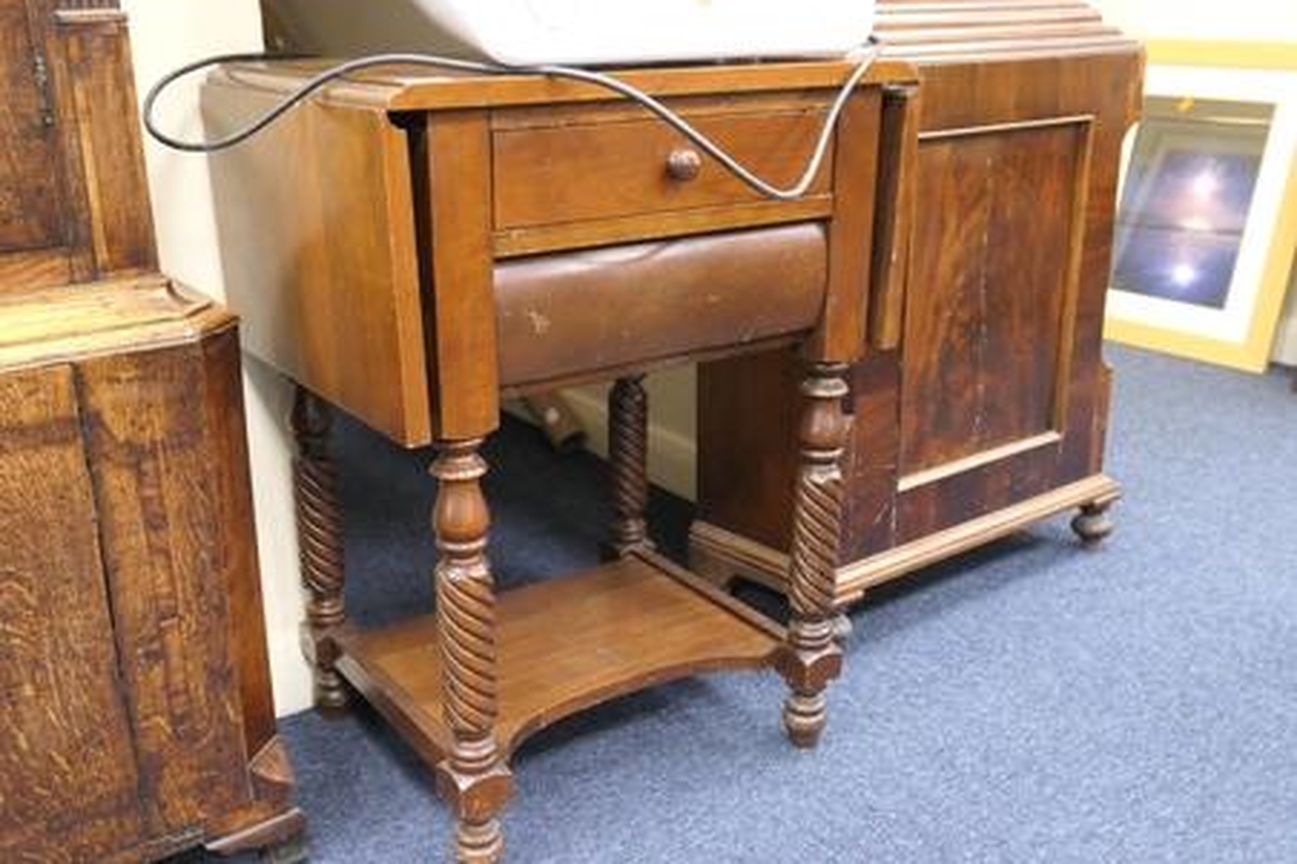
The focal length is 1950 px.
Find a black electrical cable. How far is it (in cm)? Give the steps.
Location: (492, 67)
Edge pixels: (159, 84), (836, 119)
Size in pixels = √((836 − 159)² + (119 − 84)²) = 678 px
Real size ≈ 58.6 cm
Distance = focal length × real size ÷ size in pixels = 1950 × 58.6 ÷ 678 = 168.5 cm
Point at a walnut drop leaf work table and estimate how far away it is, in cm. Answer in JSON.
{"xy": [552, 297], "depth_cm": 174.0}
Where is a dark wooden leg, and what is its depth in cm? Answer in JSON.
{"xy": [466, 658], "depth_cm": 184.5}
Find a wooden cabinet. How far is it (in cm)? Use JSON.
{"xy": [956, 305], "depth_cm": 226.9}
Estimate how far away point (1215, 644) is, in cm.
231.3
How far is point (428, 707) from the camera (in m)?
1.984
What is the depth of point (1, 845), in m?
1.717
